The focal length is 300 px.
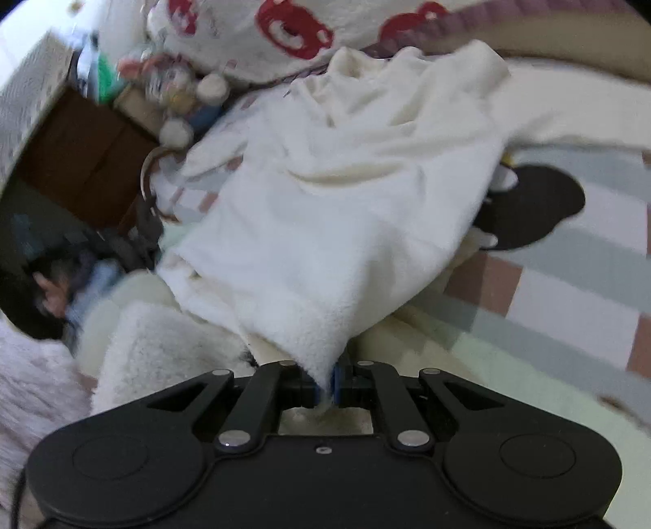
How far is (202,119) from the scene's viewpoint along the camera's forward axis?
2.981ft

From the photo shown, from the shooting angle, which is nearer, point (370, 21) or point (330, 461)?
point (330, 461)

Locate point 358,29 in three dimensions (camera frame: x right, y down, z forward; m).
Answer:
(0.069, -0.565, 0.505)

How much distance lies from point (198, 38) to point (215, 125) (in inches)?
13.99

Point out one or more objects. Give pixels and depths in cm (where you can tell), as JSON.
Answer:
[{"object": "cream fleece garment", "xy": [346, 212]}, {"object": "checked bed cover", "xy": [570, 285], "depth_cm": 21.9}]

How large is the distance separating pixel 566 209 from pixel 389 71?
1.290 feet

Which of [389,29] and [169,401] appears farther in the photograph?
[389,29]

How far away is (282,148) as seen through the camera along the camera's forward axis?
1.770 feet

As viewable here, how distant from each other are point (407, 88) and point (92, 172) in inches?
36.41

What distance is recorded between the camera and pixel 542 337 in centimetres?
21.9

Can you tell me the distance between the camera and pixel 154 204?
785 mm

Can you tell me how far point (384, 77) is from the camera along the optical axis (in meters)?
0.453

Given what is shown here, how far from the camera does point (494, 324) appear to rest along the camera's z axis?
9.82 inches

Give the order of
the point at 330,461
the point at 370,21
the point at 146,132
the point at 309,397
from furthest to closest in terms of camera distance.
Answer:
the point at 146,132 → the point at 370,21 → the point at 309,397 → the point at 330,461

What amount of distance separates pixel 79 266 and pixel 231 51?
2.630 ft

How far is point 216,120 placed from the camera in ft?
3.159

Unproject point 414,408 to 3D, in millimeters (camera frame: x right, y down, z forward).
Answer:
(22, 31, 69)

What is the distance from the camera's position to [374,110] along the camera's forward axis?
44.6cm
